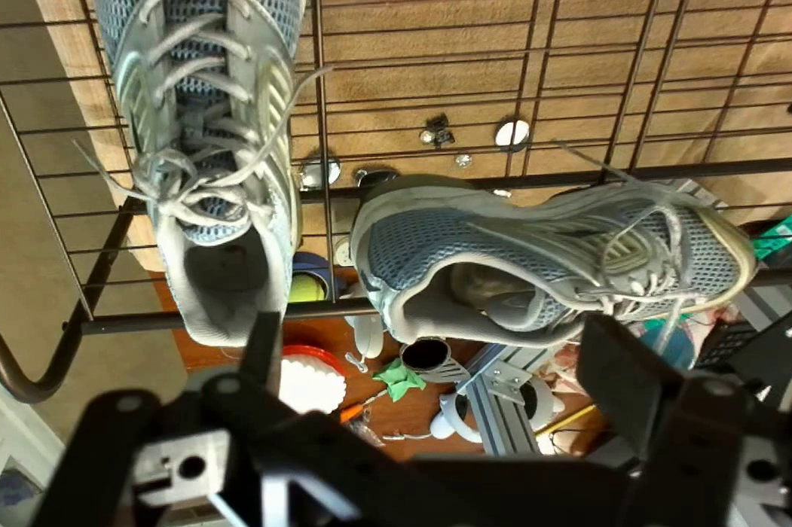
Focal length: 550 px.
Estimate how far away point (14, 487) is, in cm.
219.4
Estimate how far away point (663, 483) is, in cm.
8.0
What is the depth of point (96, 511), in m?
0.081
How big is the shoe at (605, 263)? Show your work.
Physical size ≈ 25.3 cm
Endpoints: (354, 257), (755, 268)
Size in the image = √((755 − 354)² + (268 − 257)²) = 401 px
